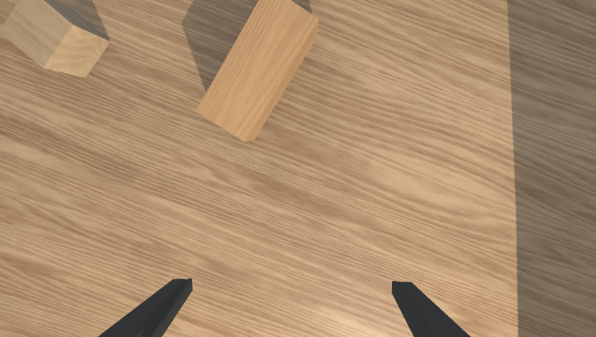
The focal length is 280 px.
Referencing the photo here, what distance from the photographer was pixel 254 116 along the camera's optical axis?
0.179 metres

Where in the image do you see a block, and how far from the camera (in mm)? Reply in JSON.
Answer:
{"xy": [259, 67], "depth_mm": 175}

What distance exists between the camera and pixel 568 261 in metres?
0.221

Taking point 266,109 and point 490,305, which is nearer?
point 266,109

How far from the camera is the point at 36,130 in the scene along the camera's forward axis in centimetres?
22.0

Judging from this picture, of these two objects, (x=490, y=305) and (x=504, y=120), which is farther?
(x=490, y=305)

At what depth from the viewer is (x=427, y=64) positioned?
0.669 ft

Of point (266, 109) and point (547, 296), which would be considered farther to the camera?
point (547, 296)

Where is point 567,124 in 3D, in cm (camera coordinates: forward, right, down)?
(20.6, 19.8, -3.2)

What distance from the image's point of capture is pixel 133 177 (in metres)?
0.223

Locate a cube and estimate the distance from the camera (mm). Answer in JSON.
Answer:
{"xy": [55, 36], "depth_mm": 176}

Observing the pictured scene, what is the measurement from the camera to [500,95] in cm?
20.5

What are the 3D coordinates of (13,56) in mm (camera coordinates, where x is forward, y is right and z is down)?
(213, -215, -85)

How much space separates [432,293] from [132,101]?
0.920 feet

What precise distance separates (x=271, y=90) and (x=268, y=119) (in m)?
0.039

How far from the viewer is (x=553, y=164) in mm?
211

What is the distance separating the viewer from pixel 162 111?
21.5 centimetres

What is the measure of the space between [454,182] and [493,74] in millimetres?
82

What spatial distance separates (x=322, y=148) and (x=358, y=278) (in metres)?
0.110
